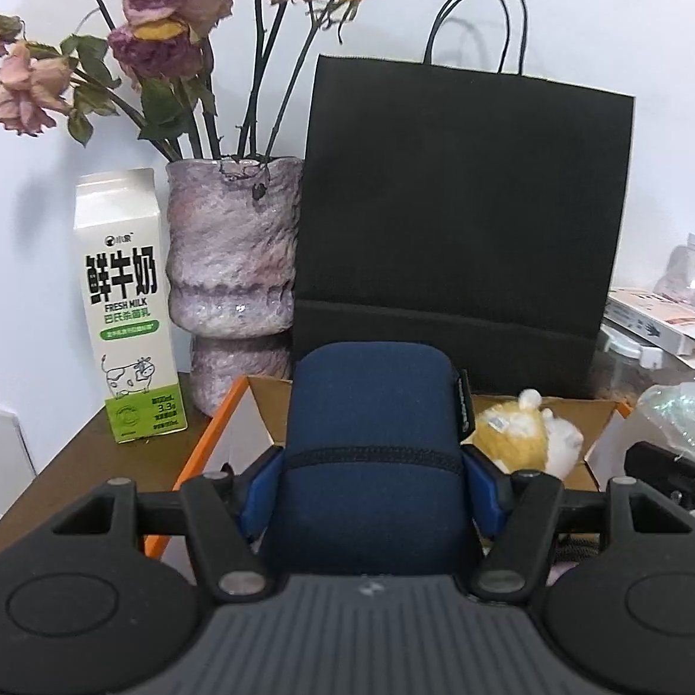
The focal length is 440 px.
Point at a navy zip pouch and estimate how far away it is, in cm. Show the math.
Location: (371, 413)
Endpoints: (282, 458), (462, 458)
Span in the image = 462 - 282 = 180 px
Physical span ≈ 5.6 cm
Distance from the camera = focal length × physical span / span in the image = 440 × 5.6 / 180 = 13.7 cm
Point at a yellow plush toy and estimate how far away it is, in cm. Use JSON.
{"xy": [510, 434], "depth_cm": 25.2}
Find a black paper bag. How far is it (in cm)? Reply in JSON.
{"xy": [460, 218], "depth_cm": 31.9}
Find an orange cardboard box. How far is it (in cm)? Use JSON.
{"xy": [211, 443], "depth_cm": 26.4}
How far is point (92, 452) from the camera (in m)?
0.333
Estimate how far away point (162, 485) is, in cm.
31.3
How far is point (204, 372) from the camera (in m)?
0.387
